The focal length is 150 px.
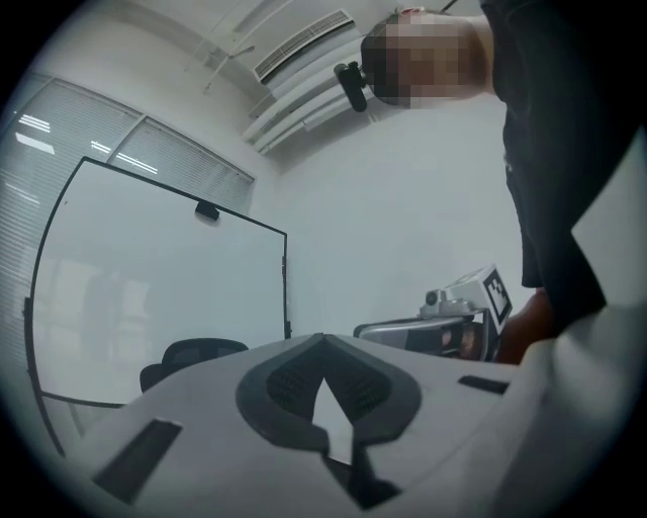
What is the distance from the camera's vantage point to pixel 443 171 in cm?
64.8

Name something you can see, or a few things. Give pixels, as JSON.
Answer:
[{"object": "framed whiteboard", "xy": [153, 284]}]

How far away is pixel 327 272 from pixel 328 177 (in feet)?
2.414

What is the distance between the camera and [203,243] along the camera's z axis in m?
0.575

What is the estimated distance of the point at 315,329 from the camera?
34.48 inches

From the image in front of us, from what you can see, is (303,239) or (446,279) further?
(303,239)

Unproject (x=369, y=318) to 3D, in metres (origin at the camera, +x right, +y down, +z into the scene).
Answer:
(0.234, 0.300, 0.729)

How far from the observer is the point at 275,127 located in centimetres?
108.5

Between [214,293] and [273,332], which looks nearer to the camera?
[214,293]

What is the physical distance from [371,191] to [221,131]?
1.381 metres

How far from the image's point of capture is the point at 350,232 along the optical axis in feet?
2.933

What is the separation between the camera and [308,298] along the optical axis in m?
0.950

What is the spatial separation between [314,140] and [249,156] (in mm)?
674

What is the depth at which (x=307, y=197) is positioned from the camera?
1166 millimetres

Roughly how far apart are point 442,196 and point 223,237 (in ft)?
3.649

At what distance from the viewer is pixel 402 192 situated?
0.763 m

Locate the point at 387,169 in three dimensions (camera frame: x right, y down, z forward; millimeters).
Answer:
(405, -566, 840)

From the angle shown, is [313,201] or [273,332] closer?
[273,332]
